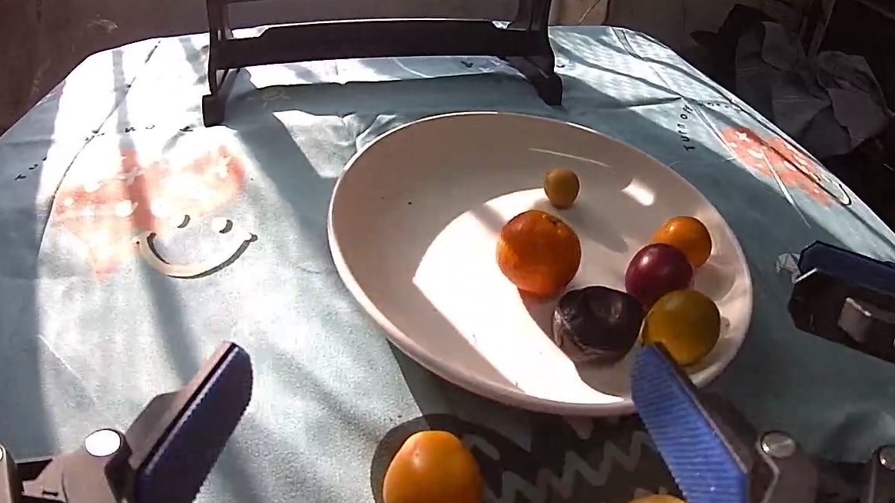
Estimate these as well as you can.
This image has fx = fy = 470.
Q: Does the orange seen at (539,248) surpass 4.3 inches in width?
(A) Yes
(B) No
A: (B) No
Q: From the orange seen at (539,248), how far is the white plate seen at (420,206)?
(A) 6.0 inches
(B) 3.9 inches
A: (B) 3.9 inches
